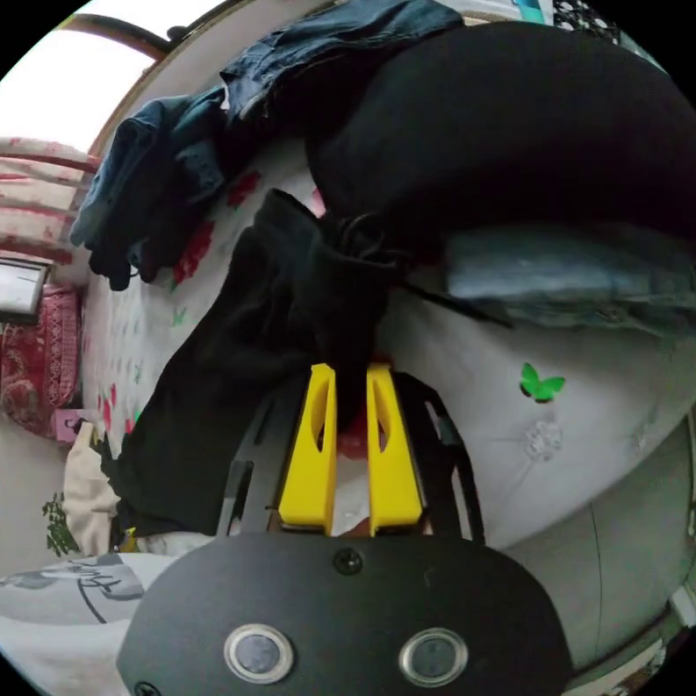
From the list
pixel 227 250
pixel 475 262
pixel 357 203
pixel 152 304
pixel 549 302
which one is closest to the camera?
pixel 549 302

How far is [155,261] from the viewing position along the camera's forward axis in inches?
15.77

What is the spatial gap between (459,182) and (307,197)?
0.744 ft

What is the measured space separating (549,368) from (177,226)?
1.766 ft

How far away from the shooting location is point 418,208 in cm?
13.5

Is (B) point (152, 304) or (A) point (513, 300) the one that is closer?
(A) point (513, 300)

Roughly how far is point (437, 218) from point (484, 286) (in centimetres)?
5.0

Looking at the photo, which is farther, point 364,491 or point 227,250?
point 227,250

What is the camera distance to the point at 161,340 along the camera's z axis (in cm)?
38.9

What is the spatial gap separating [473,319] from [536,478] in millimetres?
135

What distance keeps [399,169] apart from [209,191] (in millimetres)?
334

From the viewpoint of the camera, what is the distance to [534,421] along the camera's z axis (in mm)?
149

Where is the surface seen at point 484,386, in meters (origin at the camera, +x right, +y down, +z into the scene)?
(0.104, 0.027, 0.171)

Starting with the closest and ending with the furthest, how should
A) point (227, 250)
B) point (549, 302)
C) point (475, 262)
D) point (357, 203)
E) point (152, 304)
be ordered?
point (549, 302), point (475, 262), point (357, 203), point (227, 250), point (152, 304)

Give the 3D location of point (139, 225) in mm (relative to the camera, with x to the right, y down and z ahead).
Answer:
(-333, -209, 288)

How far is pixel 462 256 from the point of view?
146 millimetres

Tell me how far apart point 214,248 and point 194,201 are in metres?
0.091

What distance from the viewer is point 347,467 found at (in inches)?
8.09

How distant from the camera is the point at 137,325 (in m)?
0.471

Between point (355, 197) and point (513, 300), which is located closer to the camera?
point (513, 300)

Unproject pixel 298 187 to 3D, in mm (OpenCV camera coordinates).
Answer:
(-63, -214, 289)

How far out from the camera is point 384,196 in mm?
147

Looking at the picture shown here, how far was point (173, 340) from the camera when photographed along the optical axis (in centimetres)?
36.4
